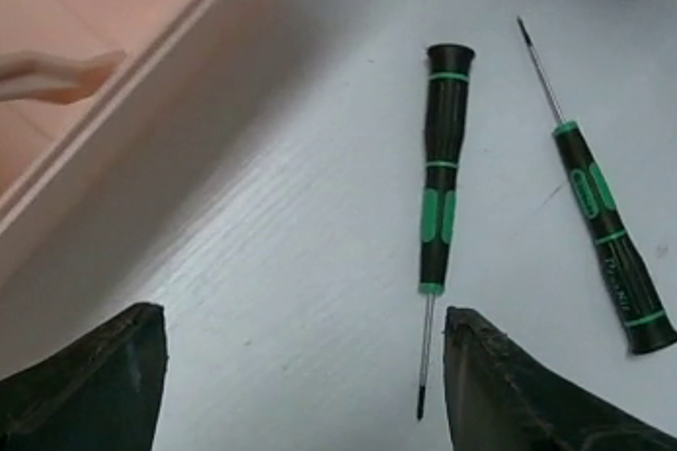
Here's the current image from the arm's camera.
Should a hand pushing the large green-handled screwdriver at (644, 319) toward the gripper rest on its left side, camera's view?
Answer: no
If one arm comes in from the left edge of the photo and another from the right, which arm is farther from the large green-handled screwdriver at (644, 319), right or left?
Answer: left
